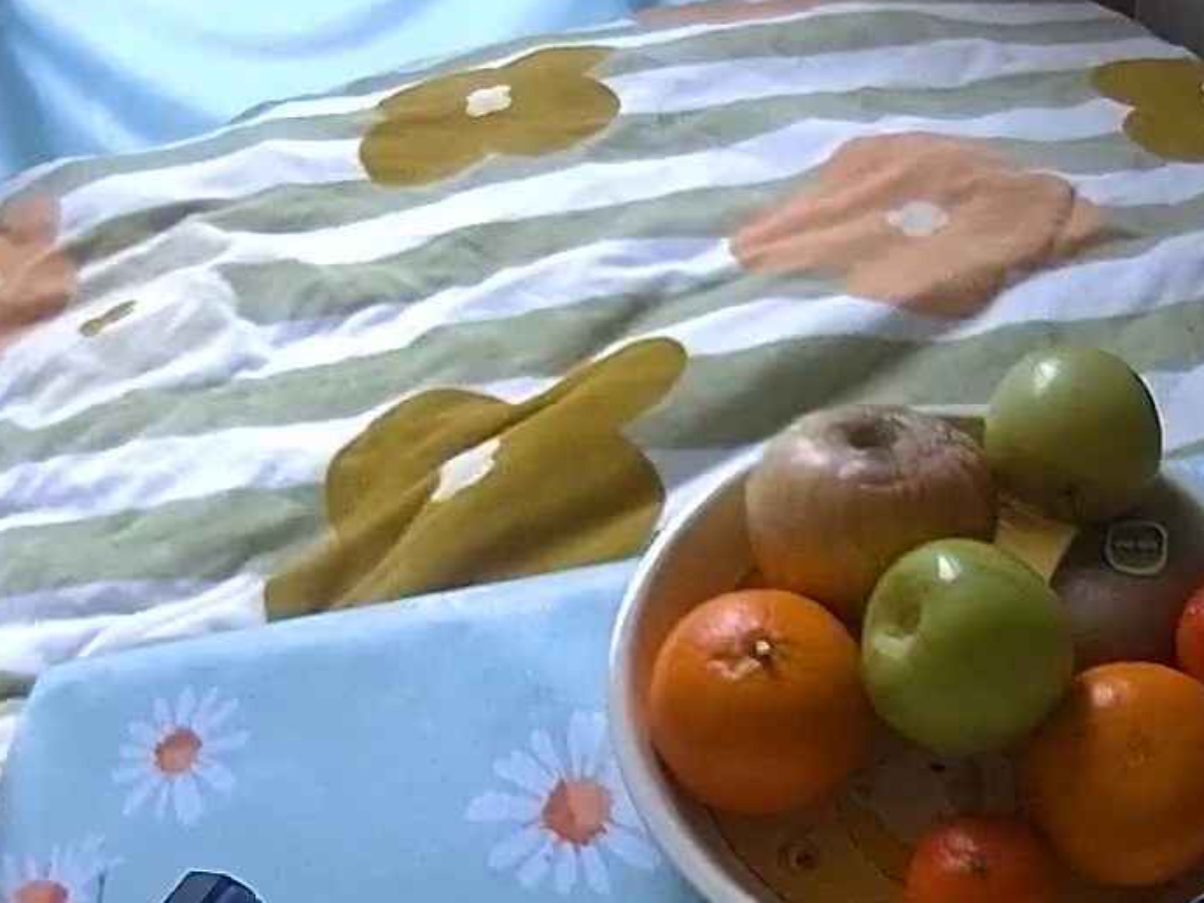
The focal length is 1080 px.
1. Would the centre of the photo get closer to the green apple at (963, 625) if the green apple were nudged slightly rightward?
No
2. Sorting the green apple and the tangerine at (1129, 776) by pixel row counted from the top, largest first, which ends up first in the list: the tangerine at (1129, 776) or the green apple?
The tangerine
